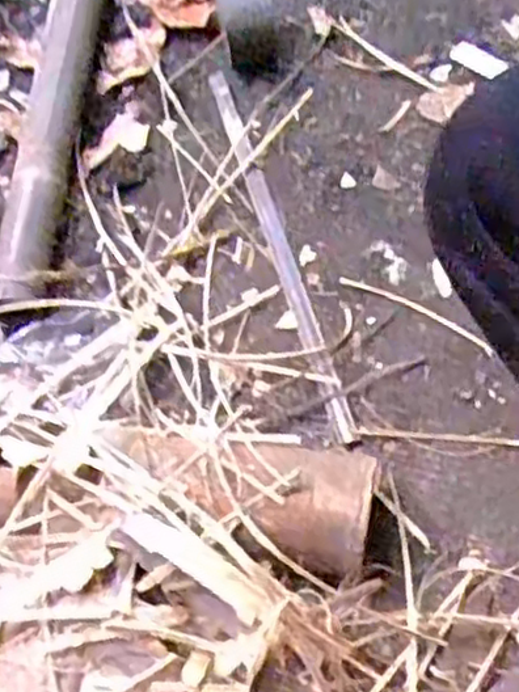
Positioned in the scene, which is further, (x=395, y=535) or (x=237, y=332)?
(x=237, y=332)

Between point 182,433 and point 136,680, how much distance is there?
0.542 ft

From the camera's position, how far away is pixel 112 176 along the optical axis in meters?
0.802

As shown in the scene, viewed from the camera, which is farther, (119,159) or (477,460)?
(119,159)

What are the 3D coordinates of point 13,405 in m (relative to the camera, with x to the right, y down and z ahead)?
(-0.183, 0.045, 0.664)

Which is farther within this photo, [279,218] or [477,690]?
[279,218]

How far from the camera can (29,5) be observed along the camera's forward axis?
909 mm

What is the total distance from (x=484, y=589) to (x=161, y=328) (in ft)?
1.036

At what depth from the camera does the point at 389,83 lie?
827mm

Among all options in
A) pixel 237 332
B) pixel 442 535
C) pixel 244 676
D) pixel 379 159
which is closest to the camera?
pixel 244 676

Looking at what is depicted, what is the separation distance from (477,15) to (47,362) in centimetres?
53.6

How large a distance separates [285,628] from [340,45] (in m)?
0.560

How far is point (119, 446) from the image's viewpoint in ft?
1.975

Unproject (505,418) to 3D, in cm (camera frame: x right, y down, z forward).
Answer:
(18.5, 5.5, 65.1)

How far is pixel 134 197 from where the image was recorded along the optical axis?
78.7 cm

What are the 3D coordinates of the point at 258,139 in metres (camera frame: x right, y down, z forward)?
(0.000, -0.187, 0.804)

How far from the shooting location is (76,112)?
2.698 feet

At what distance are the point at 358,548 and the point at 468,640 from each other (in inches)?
4.36

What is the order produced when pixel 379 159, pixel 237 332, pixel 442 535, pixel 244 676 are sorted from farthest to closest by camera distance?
pixel 379 159
pixel 237 332
pixel 442 535
pixel 244 676

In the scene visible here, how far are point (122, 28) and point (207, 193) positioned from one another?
224 mm

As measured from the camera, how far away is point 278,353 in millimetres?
693

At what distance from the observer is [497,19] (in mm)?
854

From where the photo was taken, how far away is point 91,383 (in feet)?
2.229
